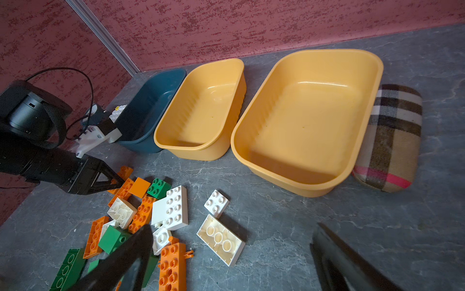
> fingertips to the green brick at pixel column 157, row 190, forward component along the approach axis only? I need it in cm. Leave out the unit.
18.1
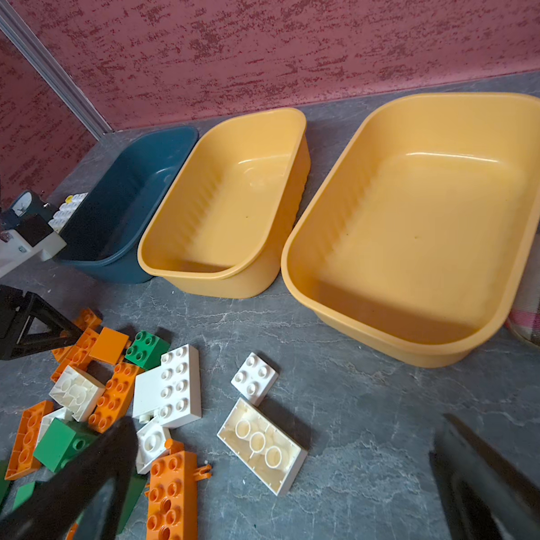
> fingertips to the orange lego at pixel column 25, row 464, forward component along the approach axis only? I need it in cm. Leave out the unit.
12.5
